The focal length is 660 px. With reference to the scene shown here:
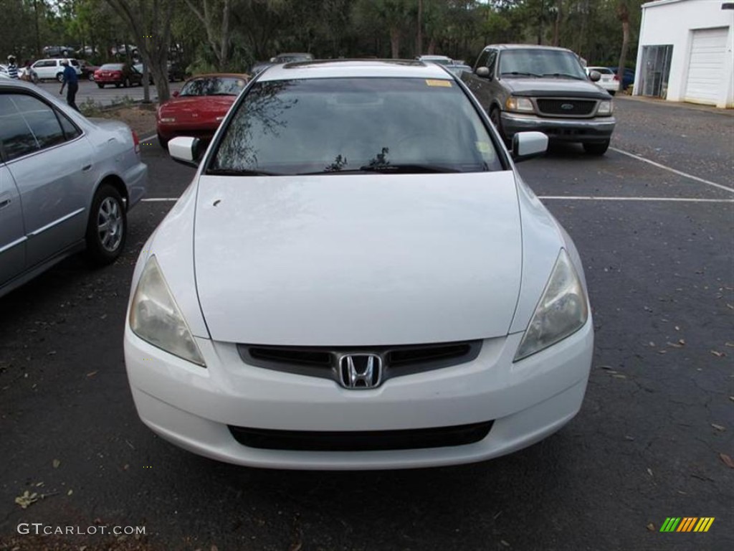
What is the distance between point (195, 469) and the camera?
290cm

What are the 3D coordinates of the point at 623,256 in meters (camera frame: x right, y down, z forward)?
(2.29, -0.17, 5.94)

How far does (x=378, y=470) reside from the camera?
8.36 ft

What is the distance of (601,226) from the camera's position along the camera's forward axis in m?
6.96

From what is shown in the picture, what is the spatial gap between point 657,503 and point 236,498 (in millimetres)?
1714

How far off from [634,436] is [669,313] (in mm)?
1779

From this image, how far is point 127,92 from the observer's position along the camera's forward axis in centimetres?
3519

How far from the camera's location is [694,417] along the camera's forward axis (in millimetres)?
3322

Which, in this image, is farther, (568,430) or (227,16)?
(227,16)

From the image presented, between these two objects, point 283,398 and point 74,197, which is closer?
point 283,398

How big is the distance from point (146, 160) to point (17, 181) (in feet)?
24.3

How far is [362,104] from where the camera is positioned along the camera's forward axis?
3.97 meters

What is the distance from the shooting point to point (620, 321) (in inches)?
176

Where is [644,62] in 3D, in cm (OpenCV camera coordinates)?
(1420, -1087, 3397)

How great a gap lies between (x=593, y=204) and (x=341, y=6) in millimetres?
38034

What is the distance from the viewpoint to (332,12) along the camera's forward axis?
1620 inches

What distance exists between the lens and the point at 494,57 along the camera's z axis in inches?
507

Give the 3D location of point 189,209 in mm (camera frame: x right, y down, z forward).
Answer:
(-853, -315, 3195)

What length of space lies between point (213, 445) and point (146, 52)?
61.8 feet

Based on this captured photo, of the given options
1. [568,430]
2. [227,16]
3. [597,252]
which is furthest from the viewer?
[227,16]

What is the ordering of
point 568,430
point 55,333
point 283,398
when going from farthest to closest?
point 55,333 → point 568,430 → point 283,398

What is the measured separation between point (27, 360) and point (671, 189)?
812cm
